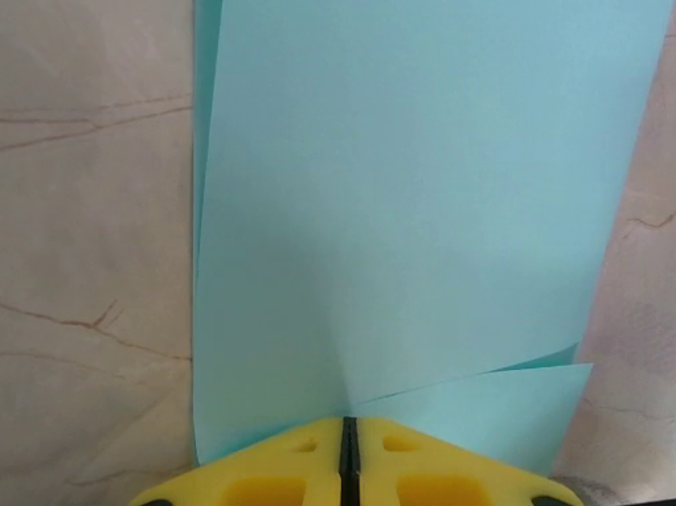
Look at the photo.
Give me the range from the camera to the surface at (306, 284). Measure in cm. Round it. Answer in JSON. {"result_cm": 8}
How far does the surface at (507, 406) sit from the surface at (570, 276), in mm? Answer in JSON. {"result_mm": 34}
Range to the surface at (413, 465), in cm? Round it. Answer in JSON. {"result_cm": 7}
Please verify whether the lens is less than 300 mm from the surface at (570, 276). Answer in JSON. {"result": true}
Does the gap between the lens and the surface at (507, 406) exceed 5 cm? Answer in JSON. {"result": true}
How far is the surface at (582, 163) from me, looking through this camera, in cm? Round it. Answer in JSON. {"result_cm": 11}
